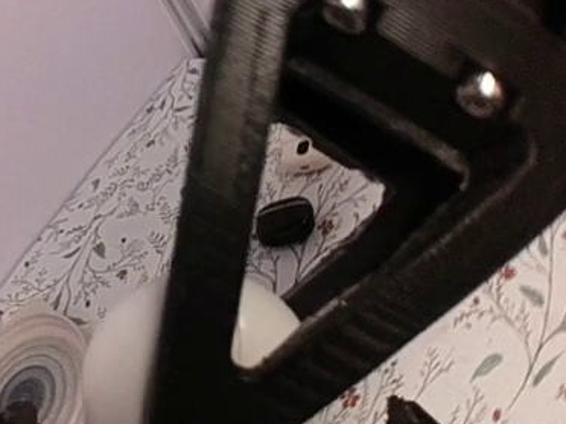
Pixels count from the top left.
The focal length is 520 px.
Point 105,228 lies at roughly 0.577 metres from the camera.
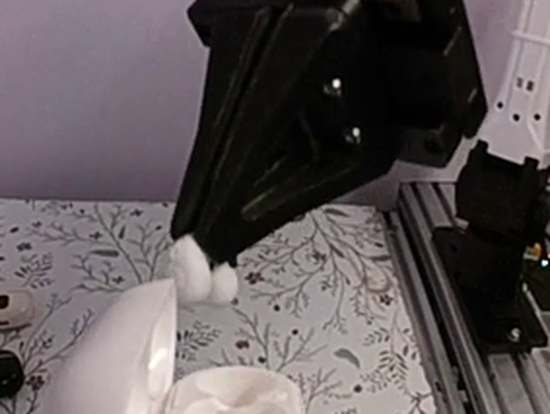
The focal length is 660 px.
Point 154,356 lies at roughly 0.092 metres from the camera.
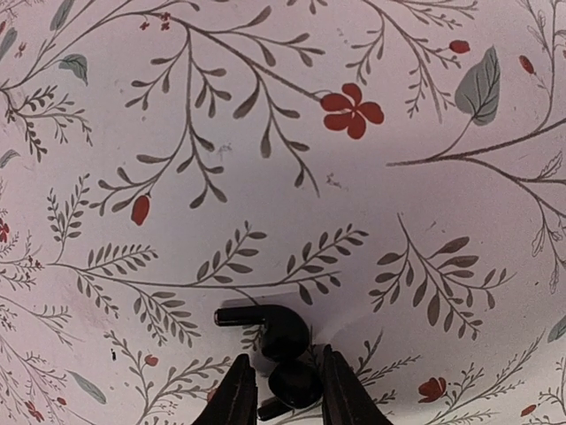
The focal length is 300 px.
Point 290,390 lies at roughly 0.086 metres from the camera.
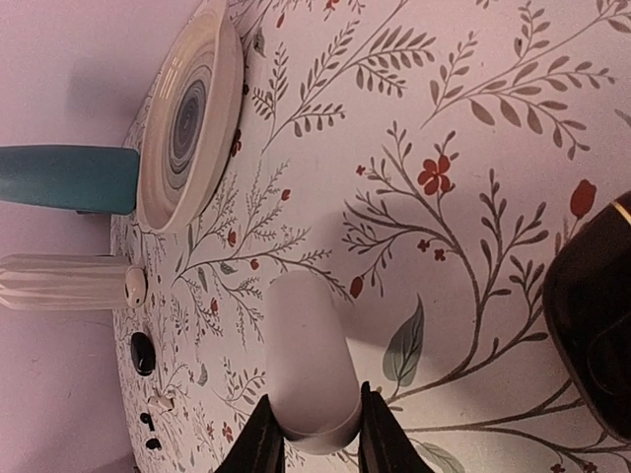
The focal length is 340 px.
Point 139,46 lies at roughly 0.361 metres from the camera.
